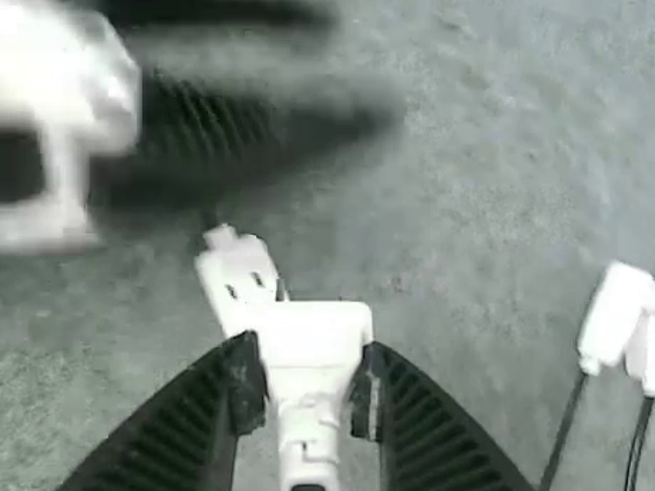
Find the depth of the held white connector at (308,355).
Options: 85 mm | 57 mm | 127 mm | 190 mm
Answer: 127 mm
What's farther from the viewpoint: point (547,24) or point (61,399)?
Options: point (547,24) | point (61,399)
Answer: point (547,24)
what is distance of point (497,27) to the camera
Options: 309 mm | 153 mm | 624 mm
Answer: 309 mm
How far away from the viewer does point (101,241) sit?
Options: 271 mm | 120 mm | 80 mm | 181 mm
Answer: 271 mm
Compute the depth of point (9,444) in camera coordinates.
Options: 454 mm | 781 mm | 264 mm | 153 mm
Answer: 264 mm
How much is the distance from point (497,27) to point (101,241)?
Options: 684 mm | 207 mm | 377 mm
Answer: 207 mm
